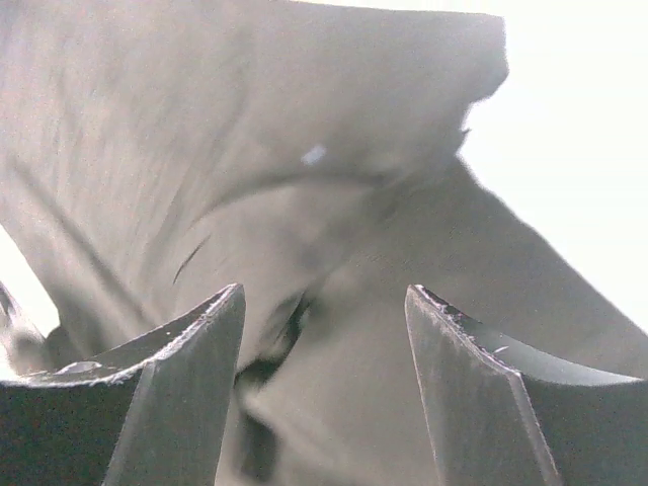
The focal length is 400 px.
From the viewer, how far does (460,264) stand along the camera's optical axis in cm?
19.5

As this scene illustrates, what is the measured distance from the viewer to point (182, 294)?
302 mm

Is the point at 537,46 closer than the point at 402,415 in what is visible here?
Yes

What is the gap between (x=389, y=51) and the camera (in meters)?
0.182

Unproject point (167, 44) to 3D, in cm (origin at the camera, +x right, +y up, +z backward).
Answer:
(-9.9, 12.1, -24.5)

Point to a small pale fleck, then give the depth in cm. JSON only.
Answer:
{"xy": [315, 153], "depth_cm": 21.1}

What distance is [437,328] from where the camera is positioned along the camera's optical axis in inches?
4.39

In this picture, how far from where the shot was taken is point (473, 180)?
181 mm

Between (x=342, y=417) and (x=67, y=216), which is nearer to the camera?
(x=342, y=417)

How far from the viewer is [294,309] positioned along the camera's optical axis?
0.818 feet

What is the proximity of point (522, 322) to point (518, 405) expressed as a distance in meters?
0.138

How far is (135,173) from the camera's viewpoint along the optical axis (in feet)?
0.955

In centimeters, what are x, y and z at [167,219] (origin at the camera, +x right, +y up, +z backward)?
(-11.6, 1.6, -28.7)

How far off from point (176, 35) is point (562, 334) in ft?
0.868

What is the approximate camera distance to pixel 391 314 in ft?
0.717

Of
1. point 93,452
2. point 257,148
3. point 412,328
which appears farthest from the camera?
point 257,148

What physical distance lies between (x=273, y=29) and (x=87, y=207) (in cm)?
22.7

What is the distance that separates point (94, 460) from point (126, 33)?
278 mm
